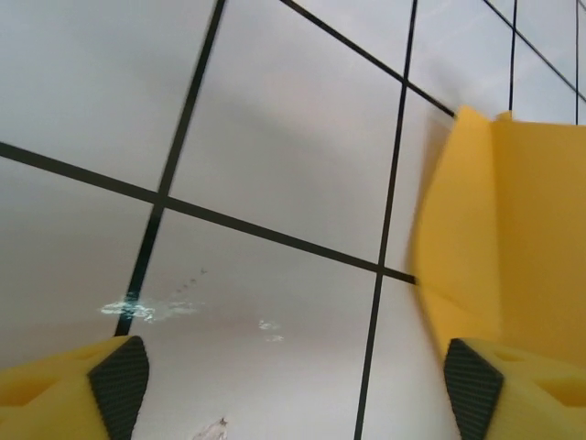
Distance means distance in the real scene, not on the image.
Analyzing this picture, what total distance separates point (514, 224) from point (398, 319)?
0.091 metres

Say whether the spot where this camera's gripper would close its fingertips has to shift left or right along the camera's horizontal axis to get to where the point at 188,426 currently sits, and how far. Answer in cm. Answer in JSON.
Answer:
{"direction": "left", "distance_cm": 3.4}

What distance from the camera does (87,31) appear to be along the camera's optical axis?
0.367 feet

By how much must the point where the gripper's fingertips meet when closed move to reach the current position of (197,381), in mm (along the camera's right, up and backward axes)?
(-32, -18, -23)

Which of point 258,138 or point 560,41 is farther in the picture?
point 560,41

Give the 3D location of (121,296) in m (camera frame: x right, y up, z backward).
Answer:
(-0.051, -0.022, -0.109)

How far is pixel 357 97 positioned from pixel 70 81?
11.6cm

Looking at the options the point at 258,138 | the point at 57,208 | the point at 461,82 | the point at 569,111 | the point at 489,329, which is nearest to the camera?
the point at 57,208

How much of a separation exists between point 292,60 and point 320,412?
0.143 metres

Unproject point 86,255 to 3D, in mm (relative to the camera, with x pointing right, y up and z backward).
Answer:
(-60, -10, -105)

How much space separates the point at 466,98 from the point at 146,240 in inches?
7.90

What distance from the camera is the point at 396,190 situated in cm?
17.6

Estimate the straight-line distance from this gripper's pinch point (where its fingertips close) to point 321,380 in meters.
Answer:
0.057

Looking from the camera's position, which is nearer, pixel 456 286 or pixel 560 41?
pixel 456 286

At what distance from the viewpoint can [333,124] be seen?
160mm

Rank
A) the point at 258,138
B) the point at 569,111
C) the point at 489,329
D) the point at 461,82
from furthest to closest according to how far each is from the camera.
the point at 569,111 > the point at 461,82 > the point at 489,329 > the point at 258,138

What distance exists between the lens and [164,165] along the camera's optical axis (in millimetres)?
120

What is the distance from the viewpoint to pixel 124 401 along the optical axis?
0.084 meters

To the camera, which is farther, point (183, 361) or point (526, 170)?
point (526, 170)

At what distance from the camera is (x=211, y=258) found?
4.90 inches

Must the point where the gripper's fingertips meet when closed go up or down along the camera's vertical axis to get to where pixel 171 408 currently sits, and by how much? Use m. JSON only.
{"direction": "down", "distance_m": 0.024}

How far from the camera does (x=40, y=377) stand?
0.231 ft

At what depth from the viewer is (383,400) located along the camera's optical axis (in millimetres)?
157

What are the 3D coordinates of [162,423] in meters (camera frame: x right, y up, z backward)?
(-0.040, -0.062, -0.110)

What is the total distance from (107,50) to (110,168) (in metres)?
0.038

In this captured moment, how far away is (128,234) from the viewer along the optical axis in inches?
4.39

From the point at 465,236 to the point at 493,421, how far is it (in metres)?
0.139
